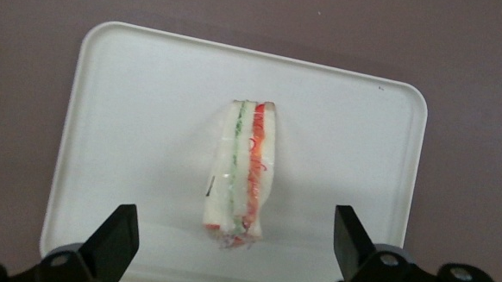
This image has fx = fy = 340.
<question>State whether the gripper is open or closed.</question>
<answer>The gripper is open, with its two fingers spread apart.</answer>
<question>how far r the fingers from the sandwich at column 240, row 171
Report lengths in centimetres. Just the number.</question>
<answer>15.8</answer>
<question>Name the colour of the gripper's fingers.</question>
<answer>The gripper's fingers are black.</answer>
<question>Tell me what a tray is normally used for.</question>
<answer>A tray is normally used for holding or carrying items such as food.</answer>
